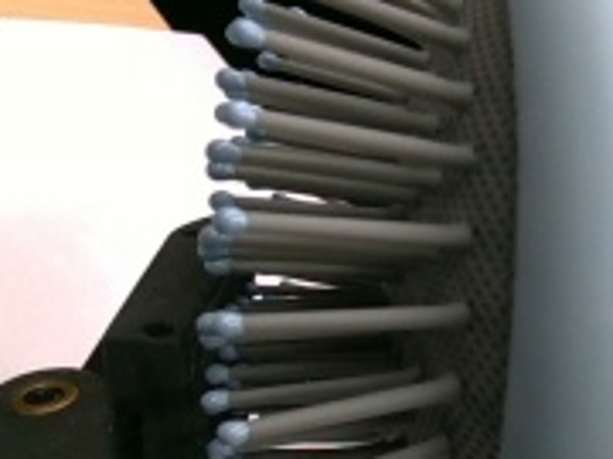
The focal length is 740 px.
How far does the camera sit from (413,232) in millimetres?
80

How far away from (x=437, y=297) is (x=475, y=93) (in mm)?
23

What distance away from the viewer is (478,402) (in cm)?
7.5

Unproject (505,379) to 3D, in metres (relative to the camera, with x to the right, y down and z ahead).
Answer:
(0.020, 0.015, 0.071)

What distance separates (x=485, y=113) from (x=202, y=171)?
0.418m

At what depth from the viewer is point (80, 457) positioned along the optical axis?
0.222ft

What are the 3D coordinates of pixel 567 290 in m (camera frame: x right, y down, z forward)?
(0.023, 0.005, 0.062)

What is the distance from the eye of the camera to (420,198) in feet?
0.285

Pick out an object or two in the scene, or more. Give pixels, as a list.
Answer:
- grey bristles [325,311]

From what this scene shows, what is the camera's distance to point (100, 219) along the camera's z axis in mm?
398

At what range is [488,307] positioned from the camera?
0.244ft

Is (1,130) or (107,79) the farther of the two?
(107,79)

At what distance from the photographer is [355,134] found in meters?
0.083

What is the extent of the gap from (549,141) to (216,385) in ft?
0.150

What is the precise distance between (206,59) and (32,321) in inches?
12.01

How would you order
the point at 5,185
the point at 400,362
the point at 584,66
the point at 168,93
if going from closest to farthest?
the point at 584,66 → the point at 400,362 → the point at 5,185 → the point at 168,93

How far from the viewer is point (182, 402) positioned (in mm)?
83

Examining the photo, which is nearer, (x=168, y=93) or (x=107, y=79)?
(x=107, y=79)
